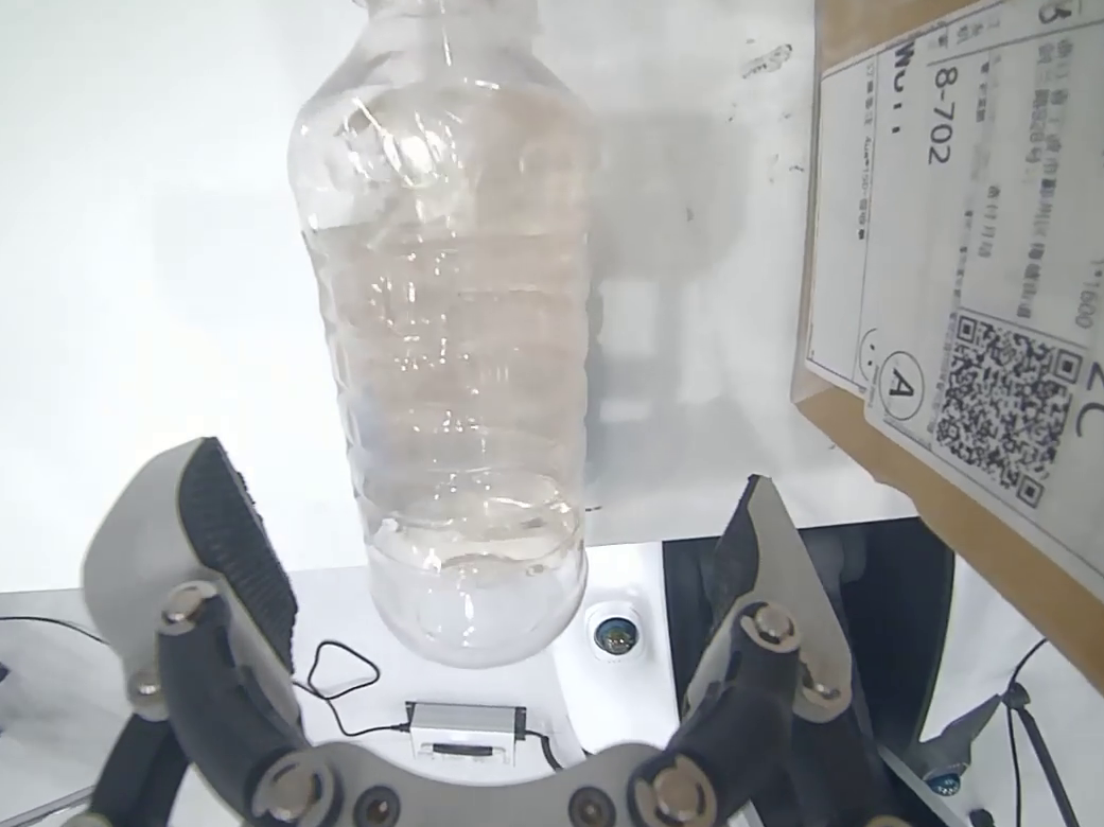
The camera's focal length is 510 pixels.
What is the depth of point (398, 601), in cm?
14.1
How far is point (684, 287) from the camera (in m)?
0.152
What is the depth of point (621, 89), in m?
0.129
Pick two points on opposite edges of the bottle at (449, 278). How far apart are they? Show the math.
Real size ~ 6.0 cm
Opposite edges: (317, 278), (586, 278)
Size in the image = 586 - 317 = 269 px
